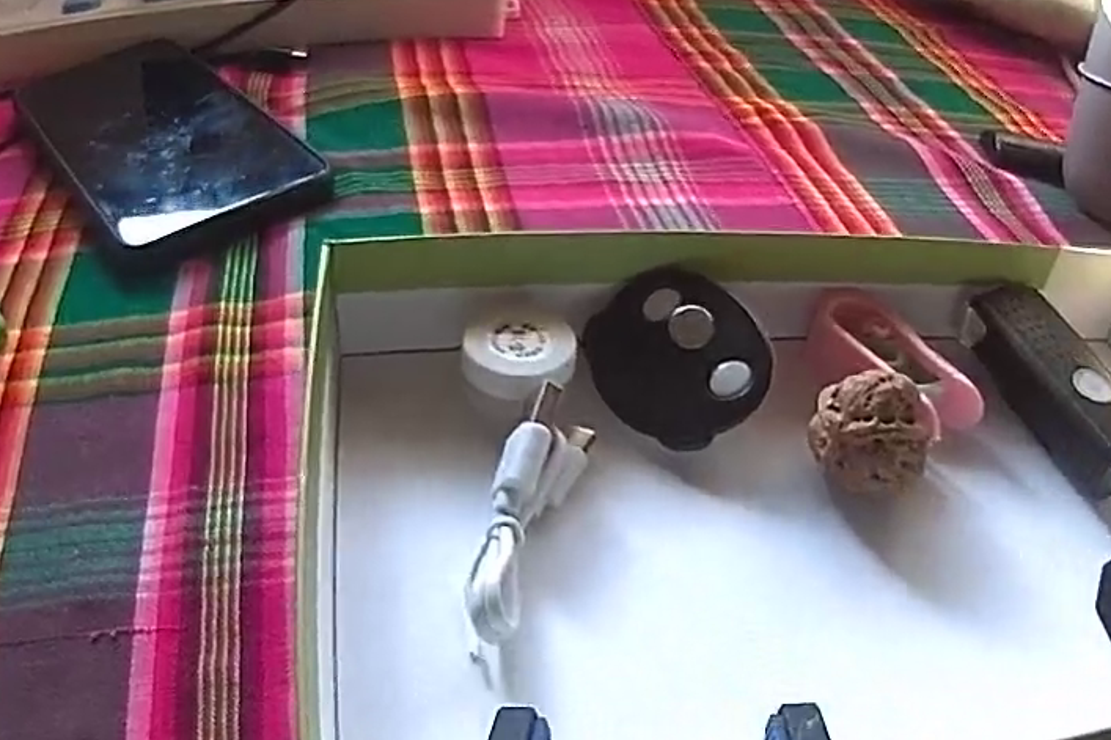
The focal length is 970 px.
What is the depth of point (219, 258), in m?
0.260
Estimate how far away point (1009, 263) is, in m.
0.260
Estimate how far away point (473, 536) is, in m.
0.205
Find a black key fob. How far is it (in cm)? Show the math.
Position in the image: (681, 357)
Edges: (617, 419), (736, 300)
Apparent size = √((736 - 617)² + (419 - 300)²) = 168 px
Real size ≈ 4.1 cm
Distance from the camera = focal length × real size / apparent size = 970 × 4.1 / 168 = 23.7 cm
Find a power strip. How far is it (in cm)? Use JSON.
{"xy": [241, 3], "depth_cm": 34.7}
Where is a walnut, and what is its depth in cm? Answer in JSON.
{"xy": [869, 435], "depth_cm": 21.1}
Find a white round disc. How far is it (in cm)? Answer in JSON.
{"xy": [516, 352], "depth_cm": 21.9}
